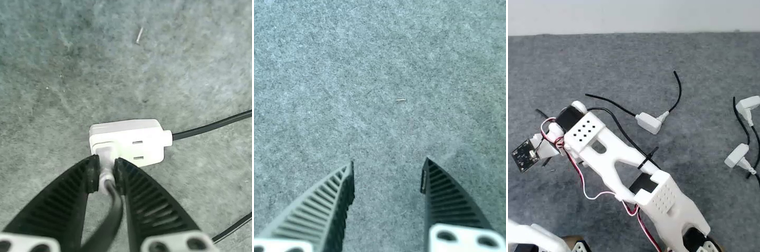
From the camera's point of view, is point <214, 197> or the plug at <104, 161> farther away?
Point <214, 197>.
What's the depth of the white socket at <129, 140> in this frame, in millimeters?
151 mm.
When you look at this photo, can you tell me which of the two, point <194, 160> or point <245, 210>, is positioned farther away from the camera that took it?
Point <245, 210>.
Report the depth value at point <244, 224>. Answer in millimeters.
226 mm.
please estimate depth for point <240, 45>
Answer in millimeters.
157 mm.
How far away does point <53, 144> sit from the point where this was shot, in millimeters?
170 mm.
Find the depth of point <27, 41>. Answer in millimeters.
141 mm.
